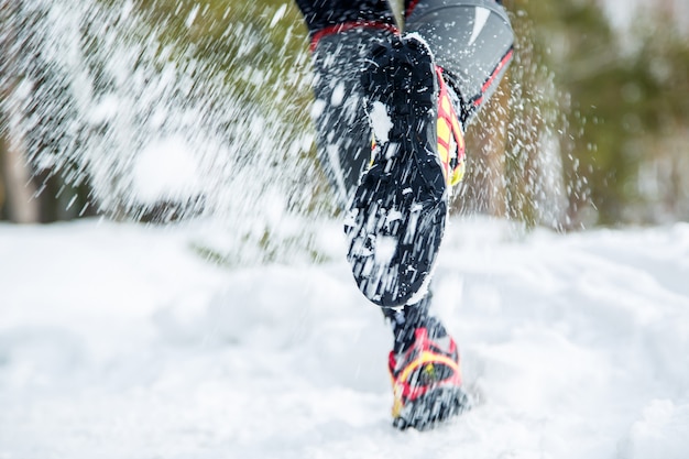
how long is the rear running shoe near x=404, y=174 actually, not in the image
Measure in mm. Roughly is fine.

285 millimeters

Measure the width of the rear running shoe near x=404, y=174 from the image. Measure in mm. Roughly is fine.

98 millimeters

